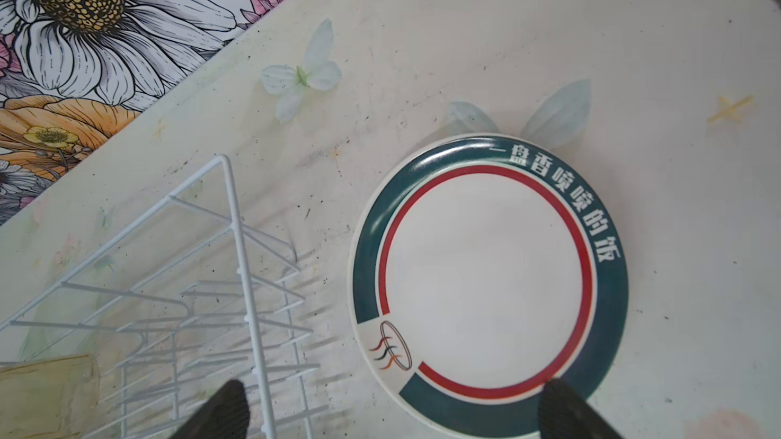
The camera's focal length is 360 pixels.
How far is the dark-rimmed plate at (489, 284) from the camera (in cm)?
22.5
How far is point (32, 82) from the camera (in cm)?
47.4
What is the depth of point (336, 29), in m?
0.373
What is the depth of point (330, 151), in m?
0.340
